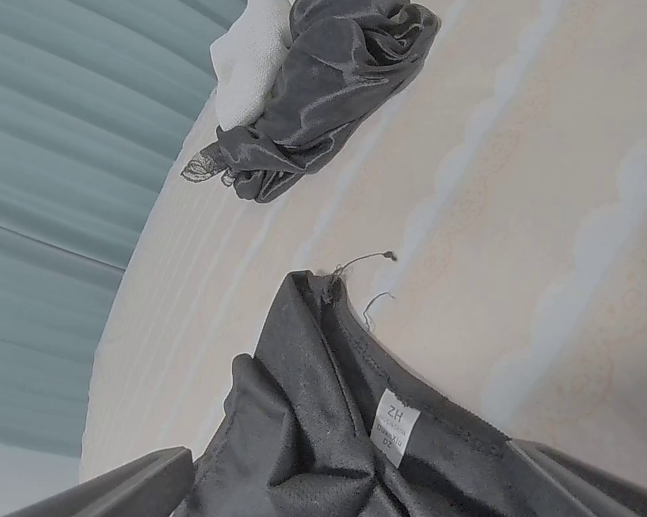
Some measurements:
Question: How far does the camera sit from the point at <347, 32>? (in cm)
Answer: 19.7

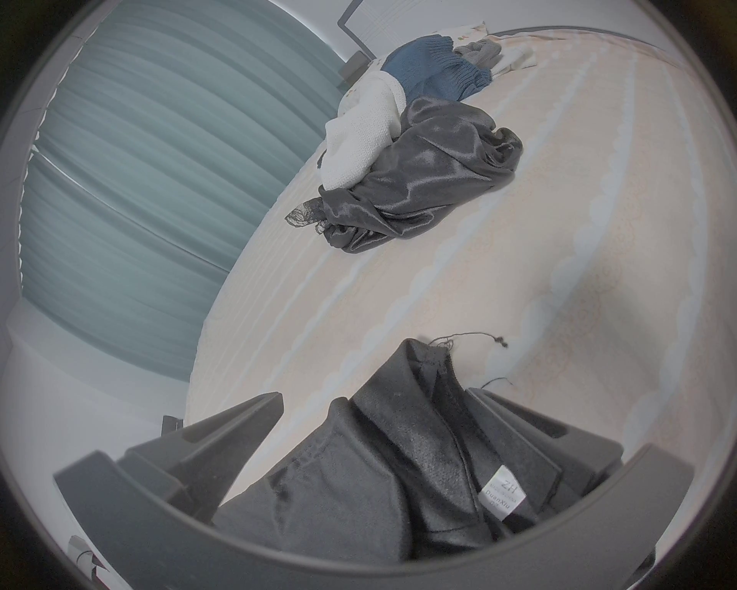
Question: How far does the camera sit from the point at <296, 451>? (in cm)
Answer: 14.4

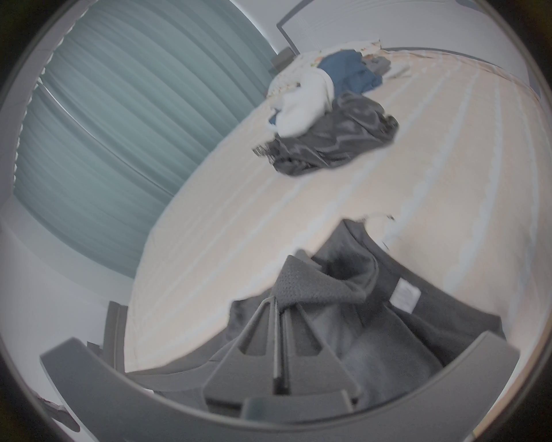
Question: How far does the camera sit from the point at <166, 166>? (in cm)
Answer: 117.5

